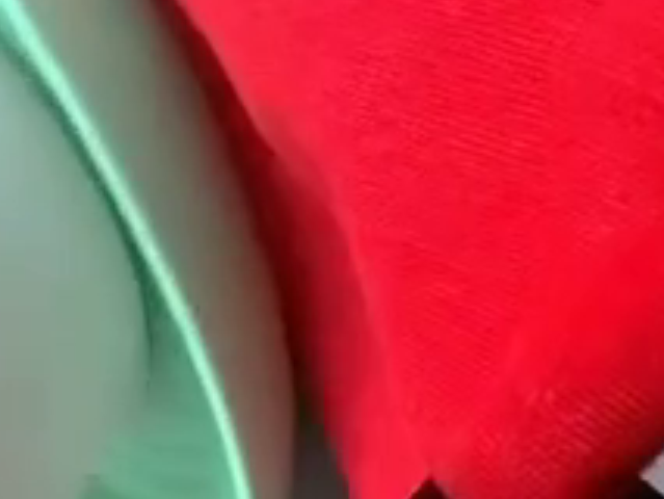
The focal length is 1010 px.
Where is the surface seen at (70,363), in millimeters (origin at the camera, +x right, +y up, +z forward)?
(-46, -20, 182)

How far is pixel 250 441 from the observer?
0.495 feet

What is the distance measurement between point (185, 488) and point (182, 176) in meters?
0.118

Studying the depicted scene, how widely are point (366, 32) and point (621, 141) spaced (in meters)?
0.030

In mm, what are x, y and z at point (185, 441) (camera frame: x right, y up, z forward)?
(-32, -43, 227)

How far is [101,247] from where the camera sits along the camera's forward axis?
0.623 ft

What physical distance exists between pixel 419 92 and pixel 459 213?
0.043ft

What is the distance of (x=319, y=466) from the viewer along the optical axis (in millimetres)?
230

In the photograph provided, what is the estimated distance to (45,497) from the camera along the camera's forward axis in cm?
18.1

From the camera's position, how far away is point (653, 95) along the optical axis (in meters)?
0.090

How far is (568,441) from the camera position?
0.087 m

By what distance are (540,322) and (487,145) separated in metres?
0.019

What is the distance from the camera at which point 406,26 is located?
0.104 m

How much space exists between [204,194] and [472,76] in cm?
5.1

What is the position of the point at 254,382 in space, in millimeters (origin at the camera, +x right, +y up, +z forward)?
(-11, -20, 151)

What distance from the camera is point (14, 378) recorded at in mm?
169

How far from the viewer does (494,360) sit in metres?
0.096

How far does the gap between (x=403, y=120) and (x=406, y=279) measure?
0.66 inches
